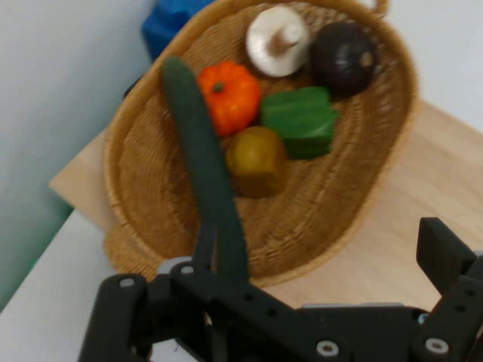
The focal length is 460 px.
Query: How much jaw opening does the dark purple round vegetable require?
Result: 70 millimeters
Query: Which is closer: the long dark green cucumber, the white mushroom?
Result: the long dark green cucumber
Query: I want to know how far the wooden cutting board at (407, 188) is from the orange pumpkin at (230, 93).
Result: 218 millimeters
